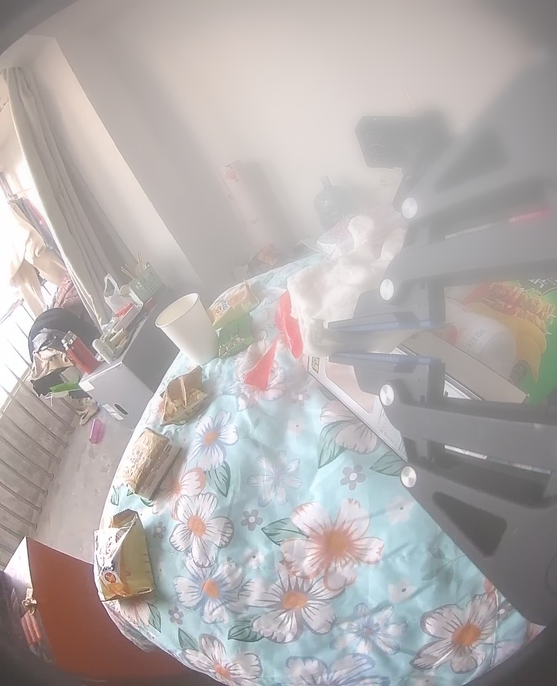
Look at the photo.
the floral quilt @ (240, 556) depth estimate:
148 millimeters
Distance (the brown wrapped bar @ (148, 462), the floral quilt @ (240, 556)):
140 millimeters
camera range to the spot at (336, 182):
1523 millimeters
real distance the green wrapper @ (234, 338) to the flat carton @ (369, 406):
219 millimeters
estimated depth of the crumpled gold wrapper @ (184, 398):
297 millimeters
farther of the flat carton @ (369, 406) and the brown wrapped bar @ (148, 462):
the brown wrapped bar
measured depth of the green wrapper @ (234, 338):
361 millimeters
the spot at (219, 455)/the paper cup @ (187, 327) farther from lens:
the paper cup @ (187, 327)
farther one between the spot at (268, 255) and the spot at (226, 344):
the spot at (268, 255)
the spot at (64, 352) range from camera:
1036 millimeters
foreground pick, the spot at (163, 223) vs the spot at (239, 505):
the spot at (239, 505)
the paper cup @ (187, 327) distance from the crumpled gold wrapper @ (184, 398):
94 millimeters
